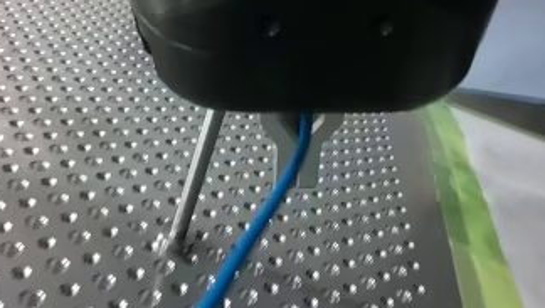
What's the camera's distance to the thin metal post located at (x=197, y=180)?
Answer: 228 mm.
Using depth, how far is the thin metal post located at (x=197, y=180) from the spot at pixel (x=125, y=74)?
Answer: 193 mm.
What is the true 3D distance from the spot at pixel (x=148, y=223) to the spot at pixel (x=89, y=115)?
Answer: 106 mm.
